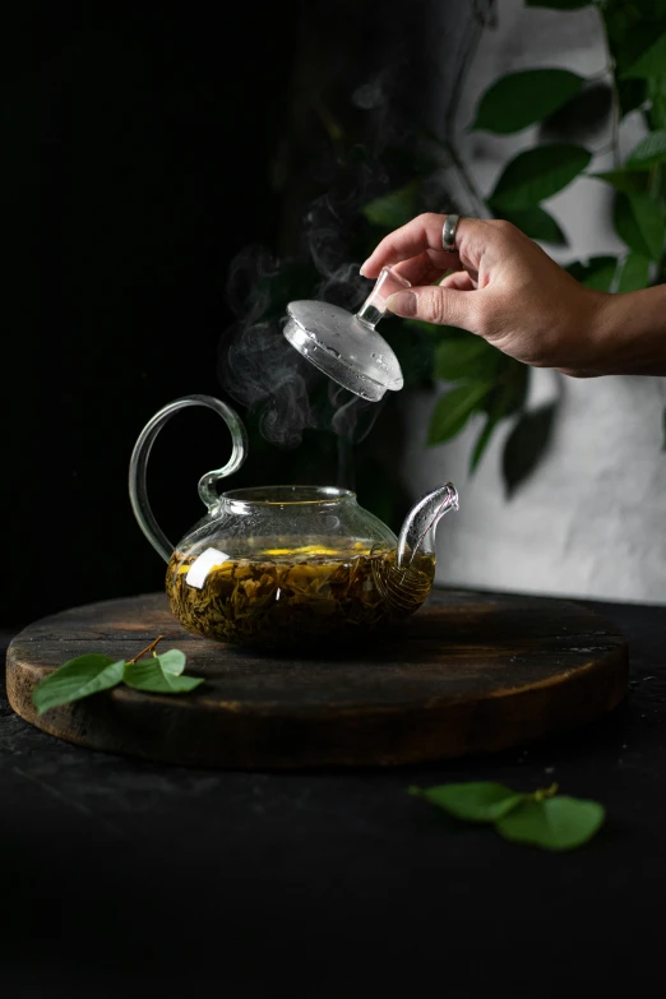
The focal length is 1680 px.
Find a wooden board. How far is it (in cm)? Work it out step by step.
Position in the image: (334, 694)
Edges: (8, 694), (625, 674)
Size in the image = √((625 - 8)² + (694 - 674)²) = 617 px
Actual size ≈ 31.8 cm
Depth = focal length · actual size / size in the image = 1680 · 31.8 / 617 = 86.6 cm
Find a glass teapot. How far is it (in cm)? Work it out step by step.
Position in the image: (287, 554)
Edges: (137, 518), (430, 587)
Size in the image = √((430 - 137)² + (587 - 518)²) = 301 px
Actual size ≈ 16.8 cm
Depth = focal length · actual size / size in the image = 1680 · 16.8 / 301 = 93.8 cm
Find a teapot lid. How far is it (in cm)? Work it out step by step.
Position in the image: (350, 340)
Edges: (296, 301), (403, 383)
Size in the image = √((403 - 296)² + (383 - 301)²) = 135 px
Actual size ≈ 7.6 cm
Depth = focal length · actual size / size in the image = 1680 · 7.6 / 135 = 94.6 cm
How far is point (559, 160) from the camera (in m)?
1.351
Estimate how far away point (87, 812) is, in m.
0.788
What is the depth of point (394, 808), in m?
0.788
